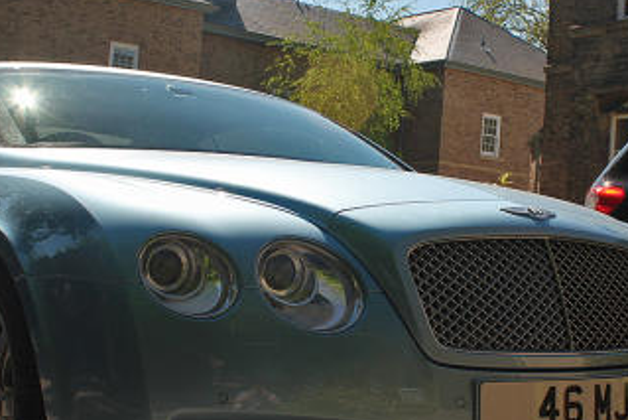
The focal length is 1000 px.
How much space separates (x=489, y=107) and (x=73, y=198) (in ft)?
113

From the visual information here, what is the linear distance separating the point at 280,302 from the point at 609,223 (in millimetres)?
1176

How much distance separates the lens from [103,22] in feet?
98.4

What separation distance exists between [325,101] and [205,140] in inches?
1159

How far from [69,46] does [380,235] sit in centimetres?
2827

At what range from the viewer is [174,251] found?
92.5 inches

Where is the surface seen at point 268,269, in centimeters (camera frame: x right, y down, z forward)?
(-10, 14, 233)

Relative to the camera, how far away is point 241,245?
7.65 ft

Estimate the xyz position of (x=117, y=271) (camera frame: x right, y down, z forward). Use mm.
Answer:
(-451, 140, 2321)

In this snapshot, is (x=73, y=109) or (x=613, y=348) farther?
(x=73, y=109)

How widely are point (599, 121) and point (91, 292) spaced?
50.5ft

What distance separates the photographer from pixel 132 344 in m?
2.24

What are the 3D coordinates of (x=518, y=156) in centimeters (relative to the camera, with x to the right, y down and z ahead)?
(779, -202, 3752)

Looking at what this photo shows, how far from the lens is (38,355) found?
245 centimetres

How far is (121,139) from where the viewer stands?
350 centimetres

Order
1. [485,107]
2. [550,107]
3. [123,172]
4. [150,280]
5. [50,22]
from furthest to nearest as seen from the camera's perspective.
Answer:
[485,107] > [50,22] > [550,107] > [123,172] > [150,280]

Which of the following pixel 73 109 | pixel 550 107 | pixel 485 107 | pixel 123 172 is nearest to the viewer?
pixel 123 172

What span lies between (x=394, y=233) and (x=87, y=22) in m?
28.6

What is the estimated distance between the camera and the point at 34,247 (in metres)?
2.57

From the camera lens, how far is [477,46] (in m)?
36.0

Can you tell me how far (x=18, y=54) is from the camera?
28.6 m

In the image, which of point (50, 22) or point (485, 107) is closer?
point (50, 22)

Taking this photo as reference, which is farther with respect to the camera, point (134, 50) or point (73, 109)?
point (134, 50)
